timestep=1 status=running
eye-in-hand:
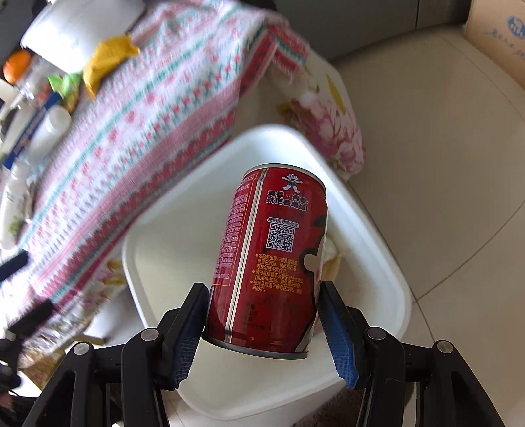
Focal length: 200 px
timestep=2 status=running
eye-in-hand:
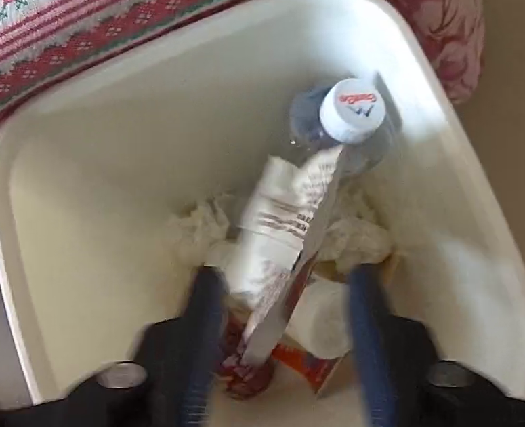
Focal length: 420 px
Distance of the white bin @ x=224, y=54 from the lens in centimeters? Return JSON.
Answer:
{"value_cm": 22.4}
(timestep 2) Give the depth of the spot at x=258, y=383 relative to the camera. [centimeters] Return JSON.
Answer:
{"value_cm": 33.1}
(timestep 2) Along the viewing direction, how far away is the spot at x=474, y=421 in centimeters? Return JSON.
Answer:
{"value_cm": 6.9}
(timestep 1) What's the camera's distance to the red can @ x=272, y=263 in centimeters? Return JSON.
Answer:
{"value_cm": 8.9}
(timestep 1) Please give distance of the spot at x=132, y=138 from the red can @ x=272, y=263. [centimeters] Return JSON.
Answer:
{"value_cm": 19.2}
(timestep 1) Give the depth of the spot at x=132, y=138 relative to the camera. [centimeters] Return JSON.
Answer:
{"value_cm": 18.8}
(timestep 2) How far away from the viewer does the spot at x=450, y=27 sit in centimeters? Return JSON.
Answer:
{"value_cm": 26.4}
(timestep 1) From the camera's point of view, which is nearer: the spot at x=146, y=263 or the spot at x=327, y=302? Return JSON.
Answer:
{"value": "spot at x=327, y=302"}
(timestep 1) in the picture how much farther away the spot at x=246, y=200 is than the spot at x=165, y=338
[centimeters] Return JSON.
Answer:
{"value_cm": 3.8}
